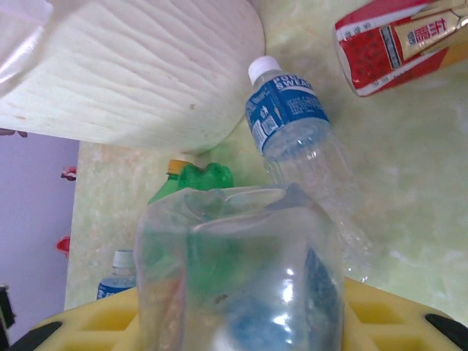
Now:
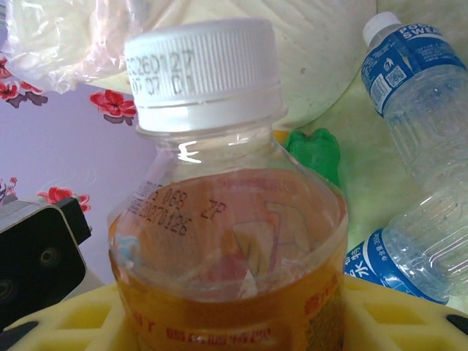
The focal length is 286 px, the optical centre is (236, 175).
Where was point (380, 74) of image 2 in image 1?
[258, 121]
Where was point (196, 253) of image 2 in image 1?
moved
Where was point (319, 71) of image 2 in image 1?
[209, 106]
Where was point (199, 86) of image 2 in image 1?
out of view
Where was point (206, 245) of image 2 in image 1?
moved
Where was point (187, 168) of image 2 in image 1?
out of view
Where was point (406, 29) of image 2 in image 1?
[279, 80]
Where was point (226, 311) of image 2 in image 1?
moved
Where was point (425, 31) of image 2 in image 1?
[294, 84]
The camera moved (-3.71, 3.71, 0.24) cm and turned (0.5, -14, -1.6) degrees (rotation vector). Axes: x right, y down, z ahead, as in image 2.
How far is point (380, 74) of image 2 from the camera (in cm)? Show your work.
In image 1: (258, 121)
Lens distortion: small
Without the rotation = (258, 121) rotated by (-0.5, 14, 1.6) degrees = (333, 123)
Shift in y = 123 - 74 = 49 px
Pixels from centre = 123 - 175 = -52 px
Depth = (focal length × move down - pixels from centre × move ahead) / shift = (286 × 3.71 - (-52) × 0.24) / 49 = (1061.06 - (-12.48)) / 49 = 1073.54 / 49 = 21.9 cm
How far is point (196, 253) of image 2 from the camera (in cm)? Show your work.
In image 1: it moved, so can't triangulate
Estimated depth ≈ 5.6 cm
